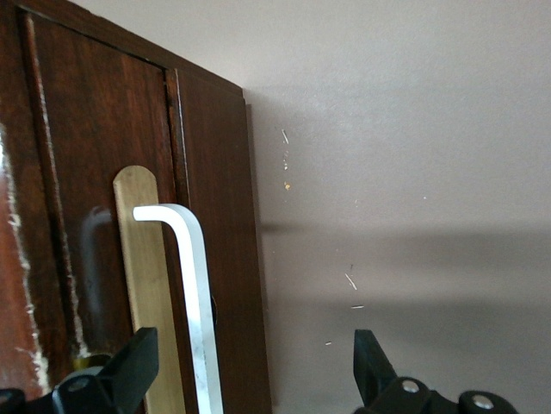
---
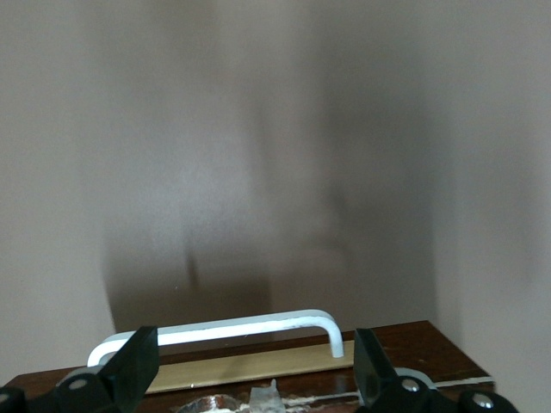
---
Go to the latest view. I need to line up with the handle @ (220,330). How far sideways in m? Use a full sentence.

To line the gripper up with the handle @ (220,330), it needs to move 0.028 m left.

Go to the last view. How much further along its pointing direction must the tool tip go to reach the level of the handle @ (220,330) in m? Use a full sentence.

Depth-wise, along the approach, the handle @ (220,330) lies in front of the fingers by 0.055 m.

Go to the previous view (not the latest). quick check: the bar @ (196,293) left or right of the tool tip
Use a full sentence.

To reach the bar @ (196,293), the hand has to go left.

